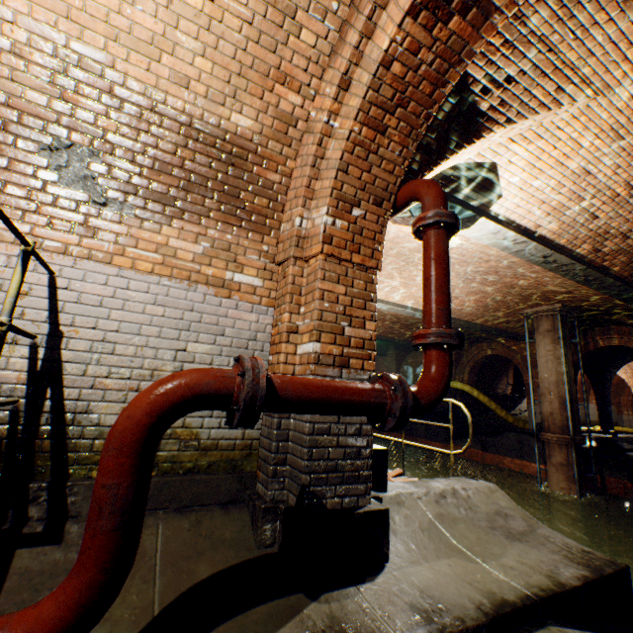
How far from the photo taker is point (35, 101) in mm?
2455

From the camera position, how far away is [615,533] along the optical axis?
33.3ft

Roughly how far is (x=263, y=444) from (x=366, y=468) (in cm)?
92

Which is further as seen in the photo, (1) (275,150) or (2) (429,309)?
(1) (275,150)

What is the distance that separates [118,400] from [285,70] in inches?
128

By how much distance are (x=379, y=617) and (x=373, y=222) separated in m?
3.02

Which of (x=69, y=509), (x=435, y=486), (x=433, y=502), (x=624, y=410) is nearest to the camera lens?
(x=69, y=509)

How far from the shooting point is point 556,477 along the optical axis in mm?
9977

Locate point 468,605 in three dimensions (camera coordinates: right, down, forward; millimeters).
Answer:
(1030, 1962, 2146)

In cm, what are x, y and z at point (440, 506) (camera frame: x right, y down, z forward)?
(133, 204, 339)

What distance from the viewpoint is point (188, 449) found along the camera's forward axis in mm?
2717

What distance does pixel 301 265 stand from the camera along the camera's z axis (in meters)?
3.08

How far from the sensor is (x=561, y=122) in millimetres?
3926

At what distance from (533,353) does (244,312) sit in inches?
622

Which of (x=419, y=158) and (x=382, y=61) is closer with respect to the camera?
(x=382, y=61)

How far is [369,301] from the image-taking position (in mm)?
3033

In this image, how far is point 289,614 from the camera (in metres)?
1.90

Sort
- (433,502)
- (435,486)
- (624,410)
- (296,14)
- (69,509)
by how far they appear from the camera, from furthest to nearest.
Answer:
1. (624,410)
2. (435,486)
3. (433,502)
4. (296,14)
5. (69,509)

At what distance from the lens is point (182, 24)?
257 centimetres

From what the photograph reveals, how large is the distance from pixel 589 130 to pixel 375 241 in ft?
11.3

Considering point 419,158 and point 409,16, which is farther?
point 419,158

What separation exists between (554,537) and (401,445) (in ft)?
53.8

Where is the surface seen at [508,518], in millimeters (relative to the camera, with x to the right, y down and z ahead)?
(2139, 2249, 3520)
